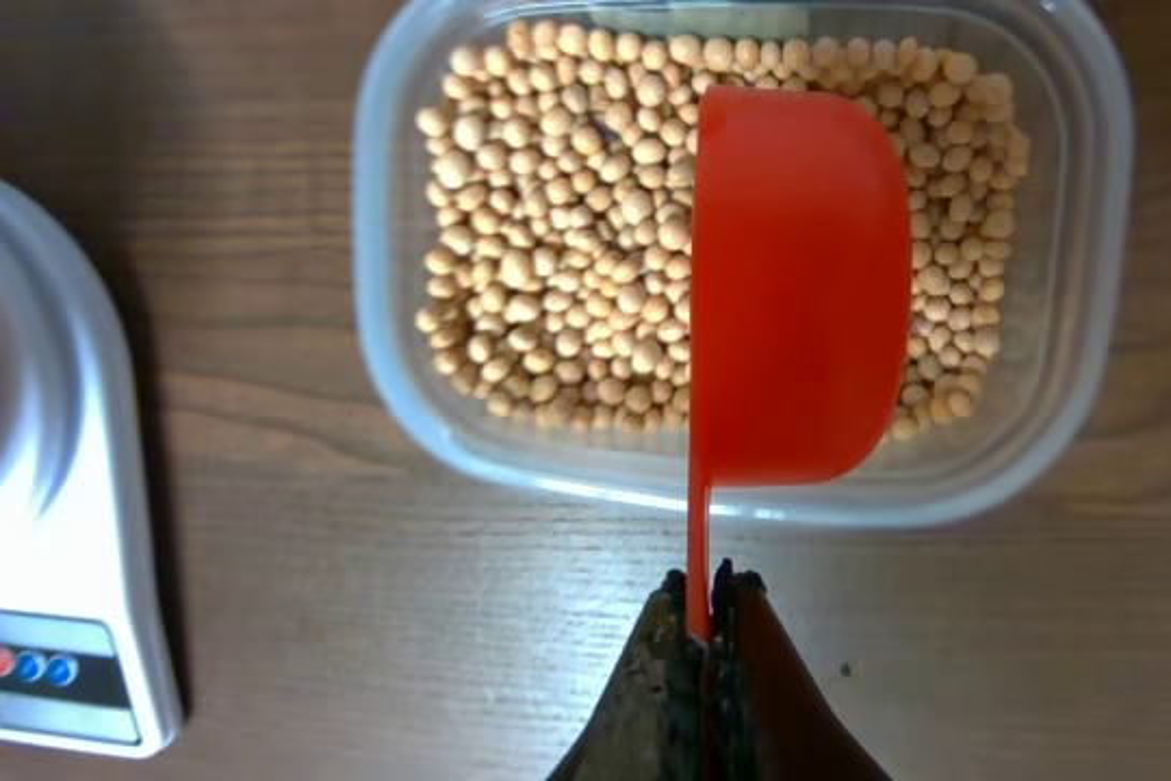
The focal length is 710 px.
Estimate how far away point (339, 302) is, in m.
0.24
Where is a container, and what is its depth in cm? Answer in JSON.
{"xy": [935, 478], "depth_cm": 15.0}
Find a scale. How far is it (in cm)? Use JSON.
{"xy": [87, 682], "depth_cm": 26.1}
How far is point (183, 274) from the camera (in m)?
0.25
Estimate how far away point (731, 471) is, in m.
0.10
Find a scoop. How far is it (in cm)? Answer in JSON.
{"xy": [801, 213], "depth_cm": 9.3}
